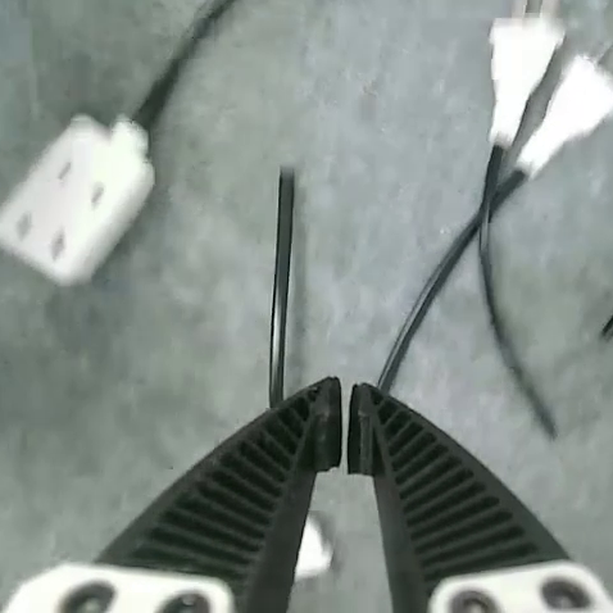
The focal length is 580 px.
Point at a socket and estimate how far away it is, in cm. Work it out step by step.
Pixel: (73, 198)
Opposite edges: (28, 264), (135, 124)
Size in pixels = sqrt((135 - 28)**2 + (264 - 124)**2) = 176 px
Actual size ~ 6.2 cm
Distance from the camera = focal length * actual size / size in pixels = 580 * 6.2 / 176 = 20.4 cm
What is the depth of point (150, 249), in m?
0.22
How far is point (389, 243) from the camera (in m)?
0.23
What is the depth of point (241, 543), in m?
0.08
